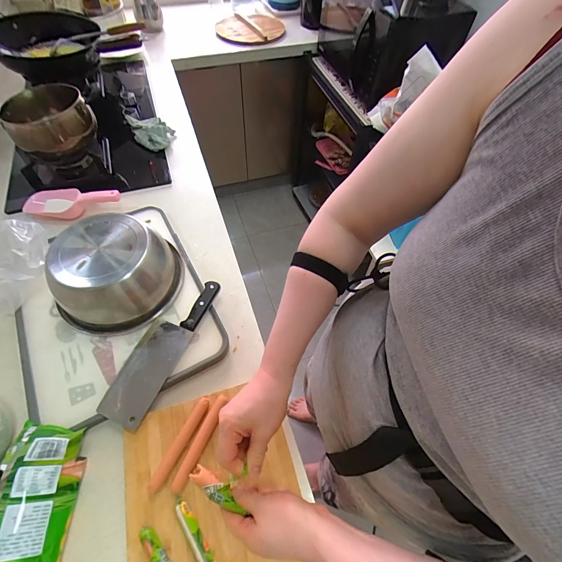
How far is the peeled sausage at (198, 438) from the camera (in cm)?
50.0
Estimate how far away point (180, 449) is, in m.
0.486
